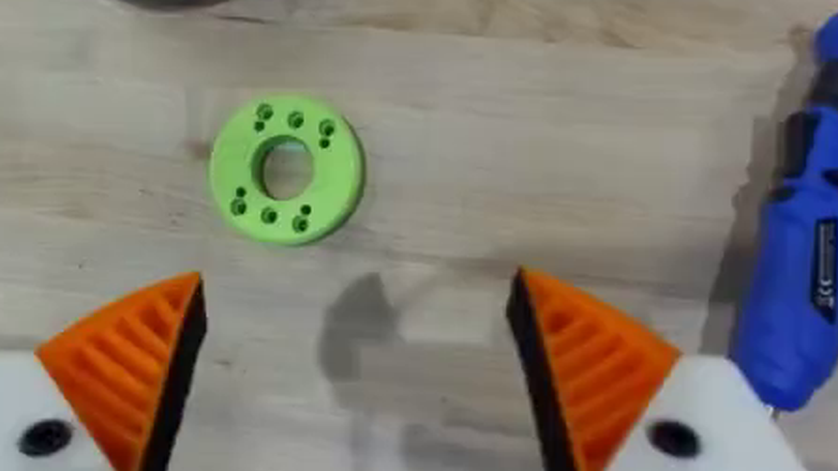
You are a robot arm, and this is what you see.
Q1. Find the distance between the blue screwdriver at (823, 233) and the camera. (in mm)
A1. 335 millimeters

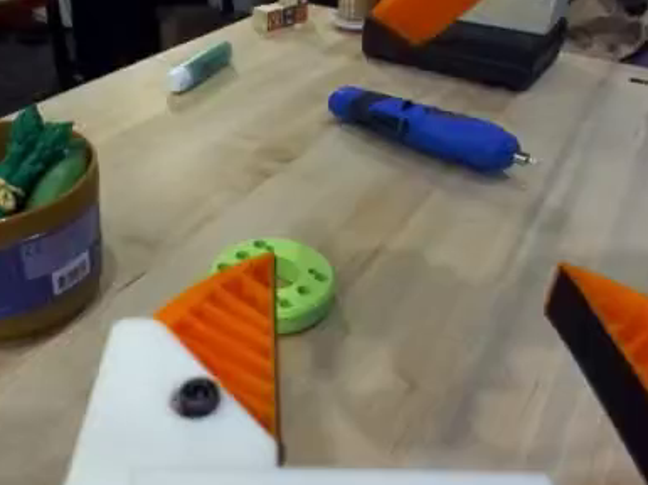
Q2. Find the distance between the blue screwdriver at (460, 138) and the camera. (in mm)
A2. 576 millimeters

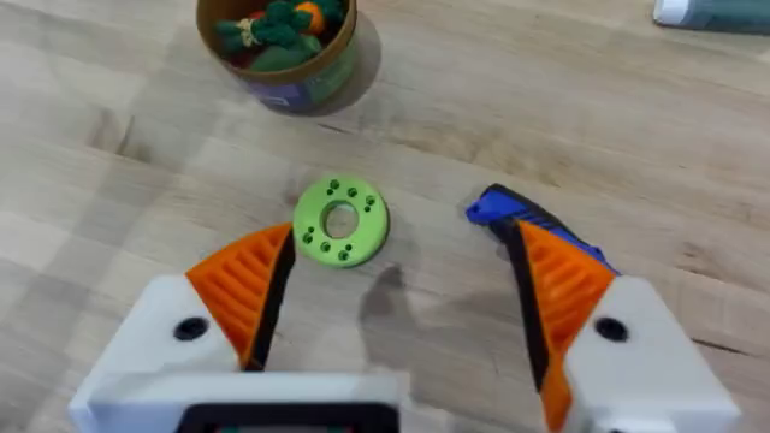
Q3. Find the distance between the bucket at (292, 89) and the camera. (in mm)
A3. 396 millimeters

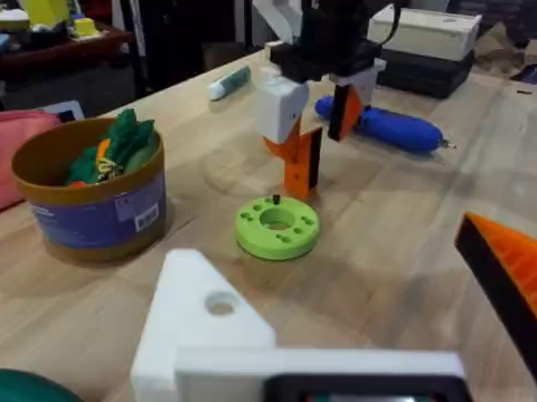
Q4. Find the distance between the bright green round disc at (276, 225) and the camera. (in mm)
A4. 449 millimeters

